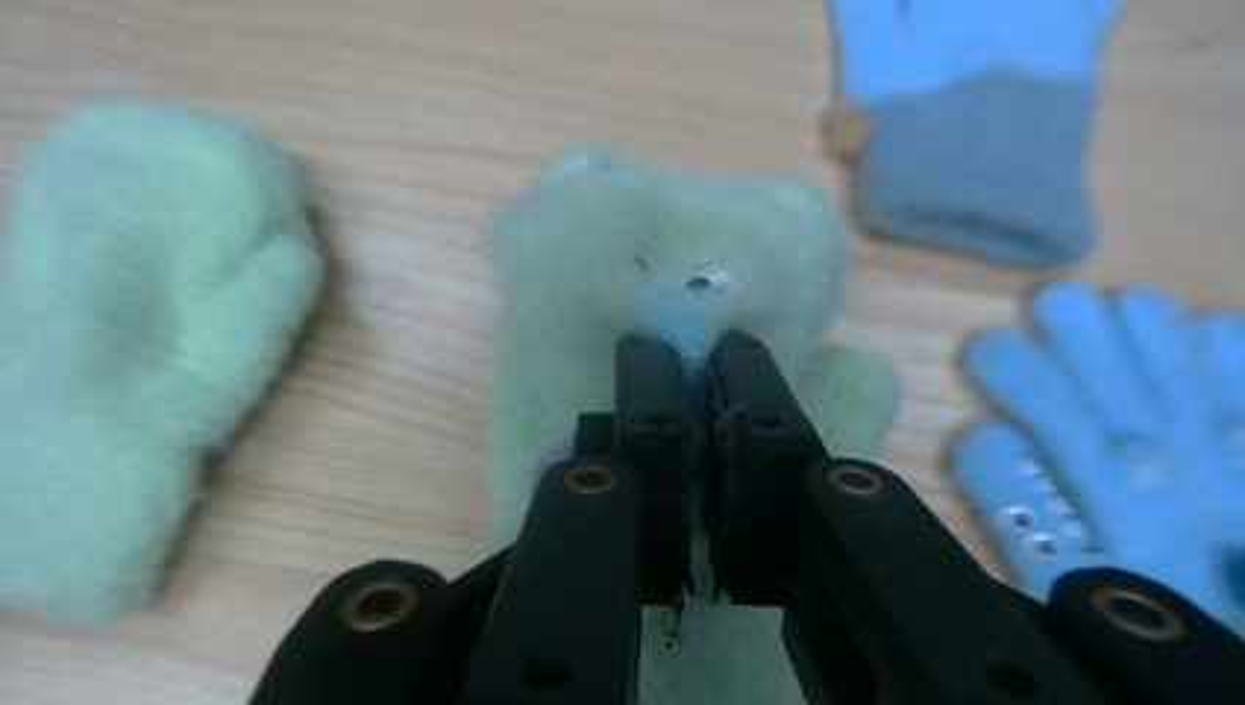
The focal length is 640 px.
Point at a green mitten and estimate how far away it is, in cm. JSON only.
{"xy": [162, 277], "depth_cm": 13.5}
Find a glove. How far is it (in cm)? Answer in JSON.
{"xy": [1099, 477], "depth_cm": 14.1}
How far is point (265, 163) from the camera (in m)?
0.147
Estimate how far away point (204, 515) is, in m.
0.142
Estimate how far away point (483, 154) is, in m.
0.181
